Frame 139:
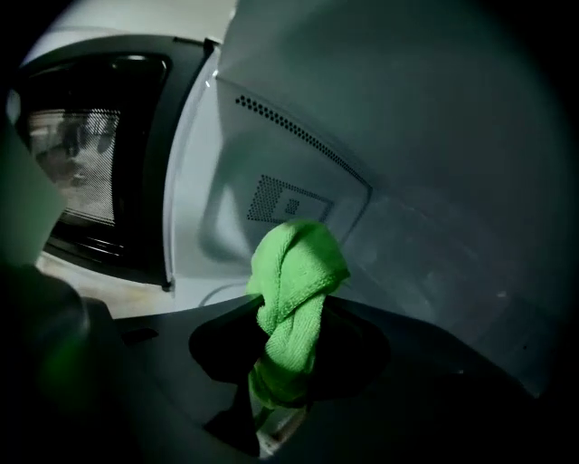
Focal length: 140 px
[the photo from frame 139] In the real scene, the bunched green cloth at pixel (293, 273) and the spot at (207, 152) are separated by eleven centimetres, point to point.
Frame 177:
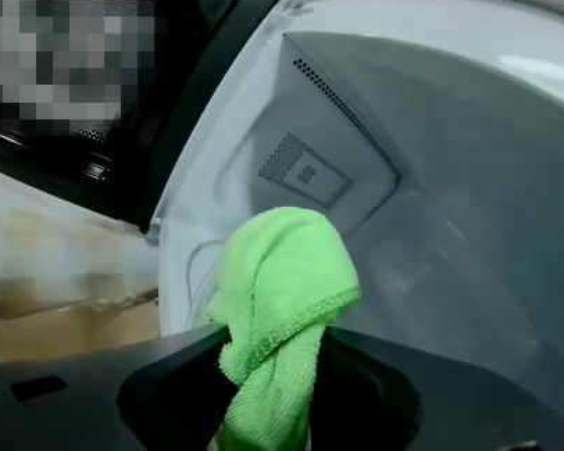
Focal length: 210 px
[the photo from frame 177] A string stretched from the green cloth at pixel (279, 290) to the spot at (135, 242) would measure eighteen centimetres.
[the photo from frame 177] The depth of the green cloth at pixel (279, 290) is nine centimetres.
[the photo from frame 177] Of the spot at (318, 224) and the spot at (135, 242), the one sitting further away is the spot at (135, 242).
